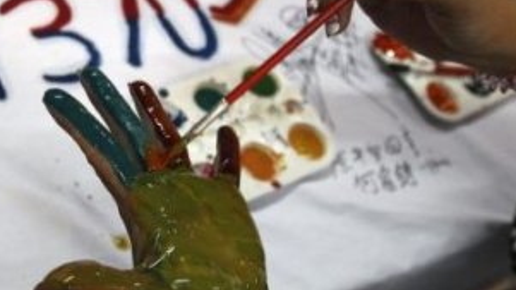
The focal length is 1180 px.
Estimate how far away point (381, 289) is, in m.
0.766
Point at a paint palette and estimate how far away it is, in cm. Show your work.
Position in the image: (256, 126)
Opposite edges: (167, 86), (330, 163)
Apparent size = √((330 − 167)² + (163 − 86)²) = 180 px
Real size ≈ 12.0 cm
Depth = focal length × real size ÷ apparent size = 1180 × 12.0 ÷ 180 = 78.7 cm
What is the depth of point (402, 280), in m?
0.772
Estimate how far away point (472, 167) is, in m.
0.831
